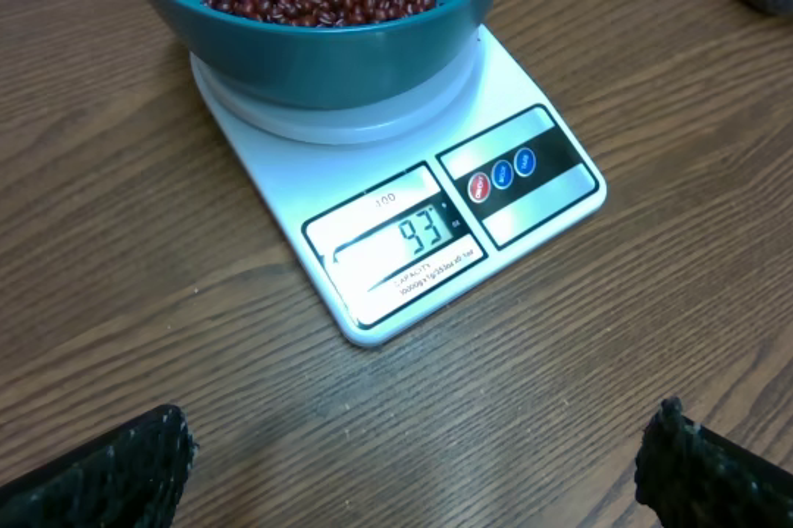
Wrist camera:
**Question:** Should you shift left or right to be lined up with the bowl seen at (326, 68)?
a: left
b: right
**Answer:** a

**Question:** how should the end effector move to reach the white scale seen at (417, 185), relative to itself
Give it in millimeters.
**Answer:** 3mm to the left, then 7mm up, then 148mm forward

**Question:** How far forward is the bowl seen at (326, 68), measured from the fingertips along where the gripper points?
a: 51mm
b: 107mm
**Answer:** b

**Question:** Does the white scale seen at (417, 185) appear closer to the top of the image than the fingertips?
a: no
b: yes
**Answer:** b

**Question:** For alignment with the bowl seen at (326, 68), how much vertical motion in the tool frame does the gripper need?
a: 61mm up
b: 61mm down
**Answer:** a

